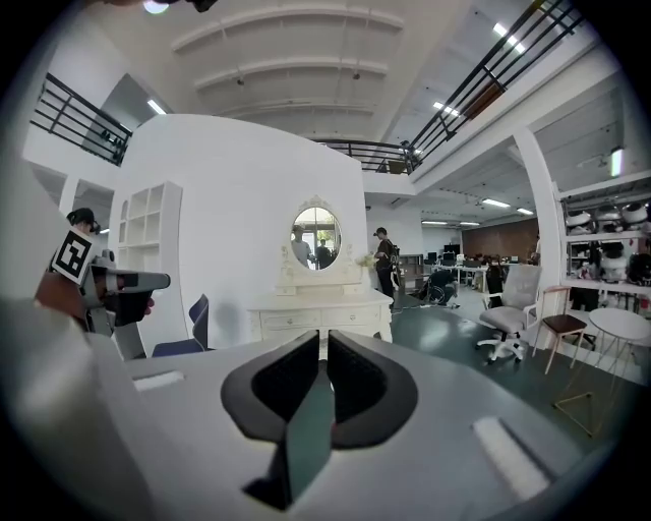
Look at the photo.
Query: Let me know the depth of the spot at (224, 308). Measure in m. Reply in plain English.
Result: Estimated at 1.28 m.
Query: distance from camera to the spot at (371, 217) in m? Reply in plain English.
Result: It's 4.13 m away.
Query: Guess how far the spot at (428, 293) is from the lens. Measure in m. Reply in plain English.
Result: Looks like 3.34 m.
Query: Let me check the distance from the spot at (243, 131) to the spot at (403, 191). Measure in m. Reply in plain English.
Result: Roughly 3.09 m in a straight line.
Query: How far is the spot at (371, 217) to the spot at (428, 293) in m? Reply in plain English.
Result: Close to 2.52 m.
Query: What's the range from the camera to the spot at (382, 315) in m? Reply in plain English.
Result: 0.98 m or so.
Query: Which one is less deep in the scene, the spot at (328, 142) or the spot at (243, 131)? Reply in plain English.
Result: The spot at (243, 131) is nearer the lens.
